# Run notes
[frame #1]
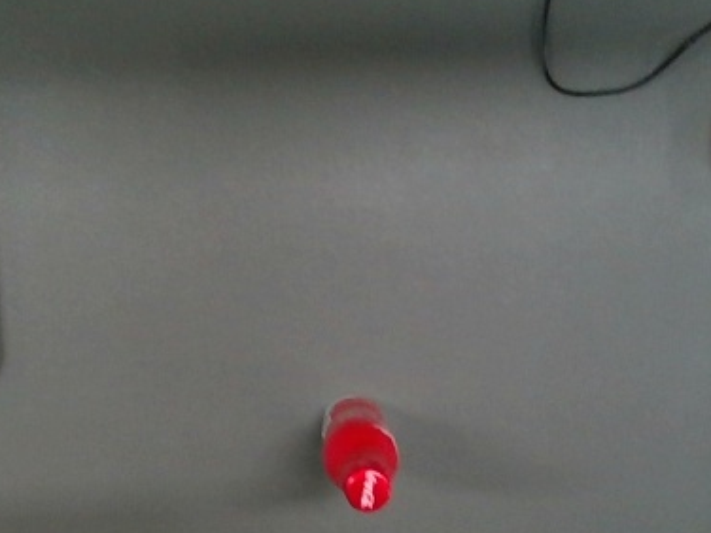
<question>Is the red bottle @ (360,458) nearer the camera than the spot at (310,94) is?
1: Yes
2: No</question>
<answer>1</answer>
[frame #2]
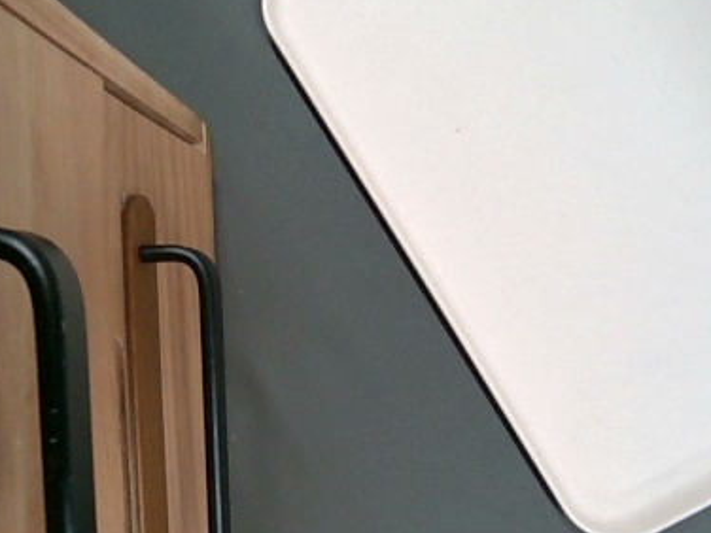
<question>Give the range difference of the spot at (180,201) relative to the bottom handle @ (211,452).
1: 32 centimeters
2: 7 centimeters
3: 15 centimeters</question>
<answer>2</answer>
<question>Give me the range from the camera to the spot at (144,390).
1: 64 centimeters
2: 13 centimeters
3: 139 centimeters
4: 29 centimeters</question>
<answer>4</answer>
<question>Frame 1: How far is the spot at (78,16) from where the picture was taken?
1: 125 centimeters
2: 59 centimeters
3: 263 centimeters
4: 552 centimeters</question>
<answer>2</answer>
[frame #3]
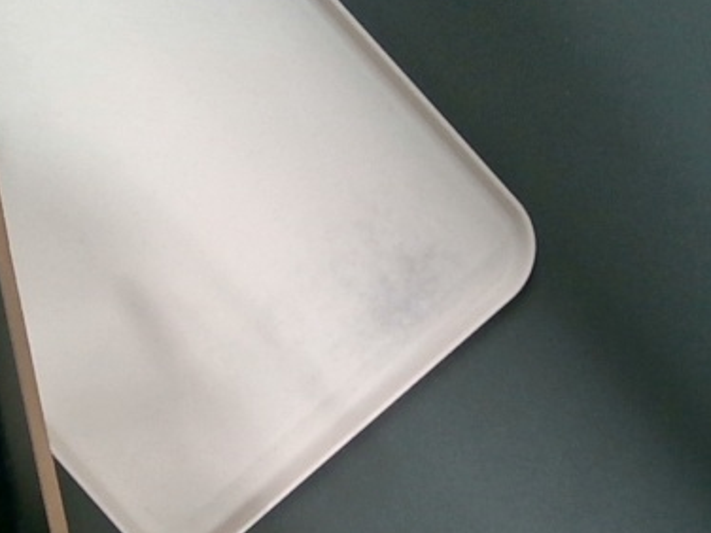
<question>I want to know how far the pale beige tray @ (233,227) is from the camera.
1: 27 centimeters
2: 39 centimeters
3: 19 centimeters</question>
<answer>2</answer>
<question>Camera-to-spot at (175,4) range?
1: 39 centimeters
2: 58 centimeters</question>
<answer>1</answer>
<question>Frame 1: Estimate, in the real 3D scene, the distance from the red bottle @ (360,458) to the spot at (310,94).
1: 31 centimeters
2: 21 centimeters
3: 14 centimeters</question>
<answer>1</answer>
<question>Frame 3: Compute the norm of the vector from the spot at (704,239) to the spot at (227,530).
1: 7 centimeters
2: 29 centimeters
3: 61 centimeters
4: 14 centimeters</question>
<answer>2</answer>
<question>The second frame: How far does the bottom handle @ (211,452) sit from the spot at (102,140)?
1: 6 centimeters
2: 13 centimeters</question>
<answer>2</answer>
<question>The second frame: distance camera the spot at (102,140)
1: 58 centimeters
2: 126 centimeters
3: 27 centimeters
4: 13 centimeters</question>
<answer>3</answer>
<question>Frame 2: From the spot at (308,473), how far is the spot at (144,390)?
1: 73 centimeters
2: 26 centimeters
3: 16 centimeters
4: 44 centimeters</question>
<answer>3</answer>
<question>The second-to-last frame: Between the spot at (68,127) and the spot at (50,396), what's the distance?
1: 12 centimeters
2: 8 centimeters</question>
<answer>1</answer>
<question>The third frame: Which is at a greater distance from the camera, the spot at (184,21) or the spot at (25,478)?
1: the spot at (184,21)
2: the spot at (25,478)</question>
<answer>1</answer>
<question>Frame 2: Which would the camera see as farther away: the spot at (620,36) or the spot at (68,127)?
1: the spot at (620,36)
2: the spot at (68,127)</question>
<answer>1</answer>
